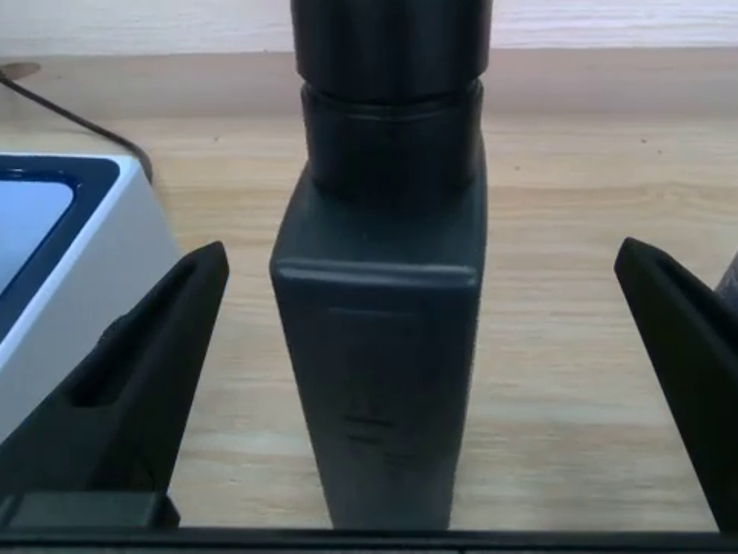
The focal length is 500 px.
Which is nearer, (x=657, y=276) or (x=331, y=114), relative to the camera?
(x=331, y=114)

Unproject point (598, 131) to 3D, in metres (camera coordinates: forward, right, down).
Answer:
(0.327, 0.153, -0.097)

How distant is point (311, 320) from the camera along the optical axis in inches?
3.20

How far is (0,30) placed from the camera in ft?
1.56

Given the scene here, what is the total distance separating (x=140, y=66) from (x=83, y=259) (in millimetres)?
371

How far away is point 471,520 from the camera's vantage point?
152 millimetres

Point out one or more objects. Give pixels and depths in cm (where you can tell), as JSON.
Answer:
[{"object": "bottle", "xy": [389, 308], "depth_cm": 7.6}, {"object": "scanner", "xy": [5, 293]}]

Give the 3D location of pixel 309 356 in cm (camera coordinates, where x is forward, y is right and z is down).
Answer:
(8.8, -1.0, 1.4)

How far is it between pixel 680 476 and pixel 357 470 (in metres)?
0.12

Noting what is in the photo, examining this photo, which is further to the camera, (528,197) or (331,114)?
(528,197)

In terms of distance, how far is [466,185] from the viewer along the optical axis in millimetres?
84

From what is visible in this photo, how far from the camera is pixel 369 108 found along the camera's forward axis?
0.233 feet

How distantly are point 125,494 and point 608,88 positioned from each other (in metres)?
0.41

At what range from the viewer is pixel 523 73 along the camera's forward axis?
15.64 inches

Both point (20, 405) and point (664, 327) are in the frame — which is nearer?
point (664, 327)

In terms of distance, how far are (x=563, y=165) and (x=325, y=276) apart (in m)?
0.26

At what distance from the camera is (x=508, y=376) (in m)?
0.19

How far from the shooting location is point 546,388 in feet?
0.61
